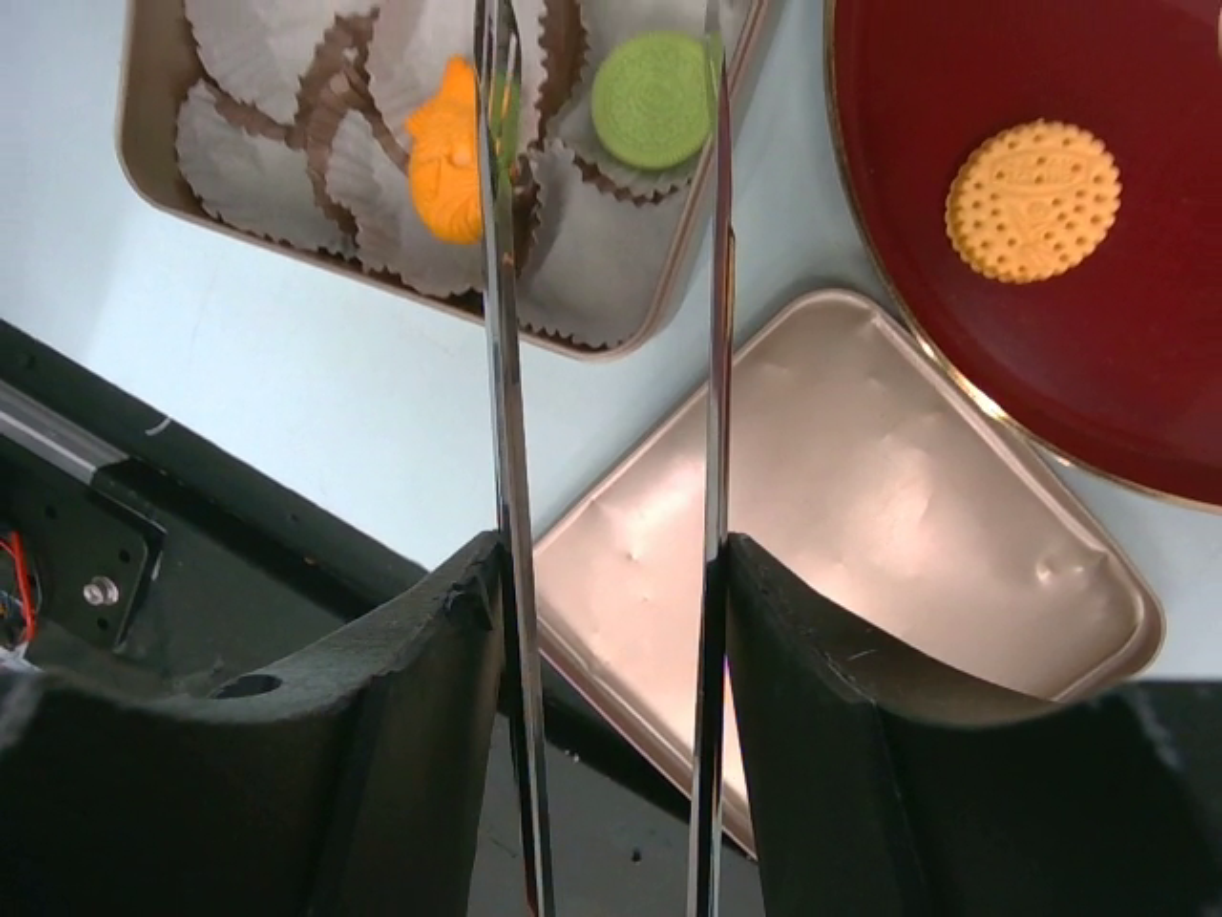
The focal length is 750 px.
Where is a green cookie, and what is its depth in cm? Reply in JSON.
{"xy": [650, 98], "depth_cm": 24.3}
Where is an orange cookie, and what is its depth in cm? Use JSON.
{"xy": [449, 155], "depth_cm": 24.6}
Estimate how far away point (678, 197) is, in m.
0.24
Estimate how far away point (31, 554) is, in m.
0.35
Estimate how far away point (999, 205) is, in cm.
23.2
